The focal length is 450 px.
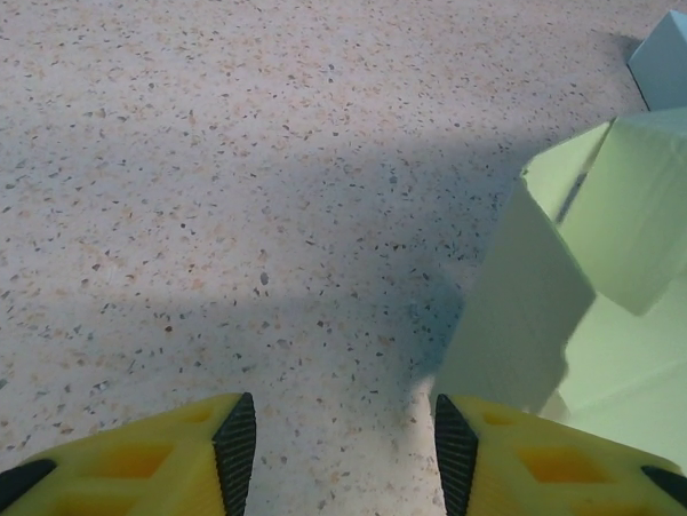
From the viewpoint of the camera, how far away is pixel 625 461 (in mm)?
64

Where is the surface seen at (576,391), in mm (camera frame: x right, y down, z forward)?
(96, 55, 184)

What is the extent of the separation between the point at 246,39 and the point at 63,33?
0.306 feet

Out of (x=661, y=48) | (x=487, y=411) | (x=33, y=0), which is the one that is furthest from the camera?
(x=661, y=48)

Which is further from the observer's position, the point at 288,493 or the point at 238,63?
the point at 238,63

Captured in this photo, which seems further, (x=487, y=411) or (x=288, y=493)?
(x=288, y=493)

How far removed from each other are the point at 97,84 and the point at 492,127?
0.213 metres

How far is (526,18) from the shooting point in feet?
1.088

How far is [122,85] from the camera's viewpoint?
216 mm

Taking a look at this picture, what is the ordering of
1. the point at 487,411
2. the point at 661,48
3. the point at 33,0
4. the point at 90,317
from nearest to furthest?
the point at 487,411 → the point at 90,317 → the point at 33,0 → the point at 661,48

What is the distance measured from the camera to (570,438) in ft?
0.231

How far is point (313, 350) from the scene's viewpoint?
0.567 feet

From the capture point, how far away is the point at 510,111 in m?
0.272

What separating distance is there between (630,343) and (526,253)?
0.126 metres

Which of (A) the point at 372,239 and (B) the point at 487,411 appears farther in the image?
(A) the point at 372,239

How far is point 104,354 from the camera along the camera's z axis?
15.5cm

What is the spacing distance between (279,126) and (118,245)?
97mm

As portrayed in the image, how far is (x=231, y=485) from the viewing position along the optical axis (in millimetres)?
77

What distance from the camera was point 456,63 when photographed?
28.4 centimetres

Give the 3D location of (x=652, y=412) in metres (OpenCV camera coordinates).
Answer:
(0.132, 0.066, 0.190)

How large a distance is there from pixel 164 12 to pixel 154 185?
0.123 m

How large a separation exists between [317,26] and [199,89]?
0.304 ft

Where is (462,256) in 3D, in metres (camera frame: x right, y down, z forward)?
(0.056, -0.001, 0.210)
